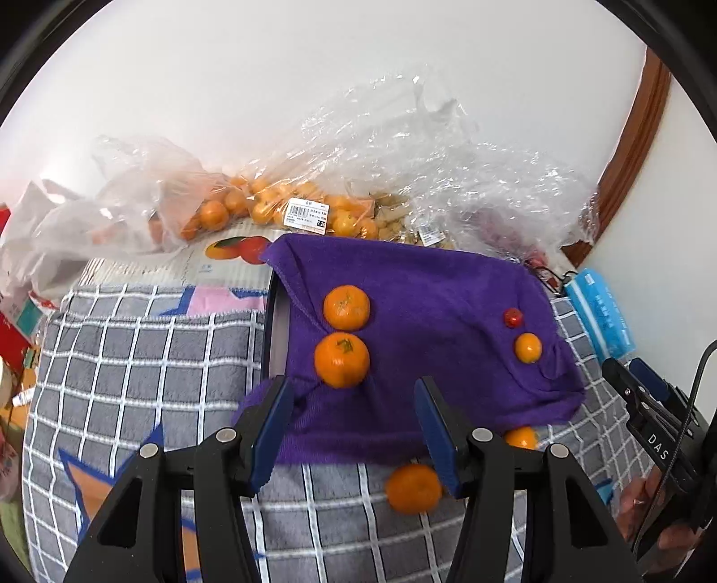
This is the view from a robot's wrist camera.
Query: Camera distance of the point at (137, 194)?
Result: Maybe 184 millimetres.
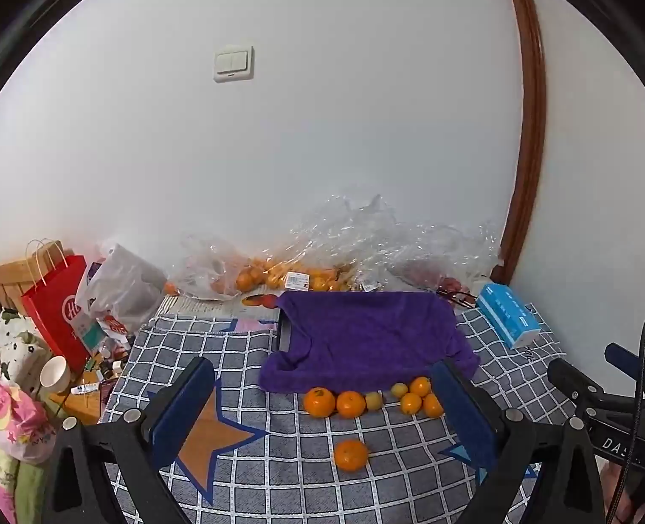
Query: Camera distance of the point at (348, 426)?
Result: Maybe 299 millimetres.
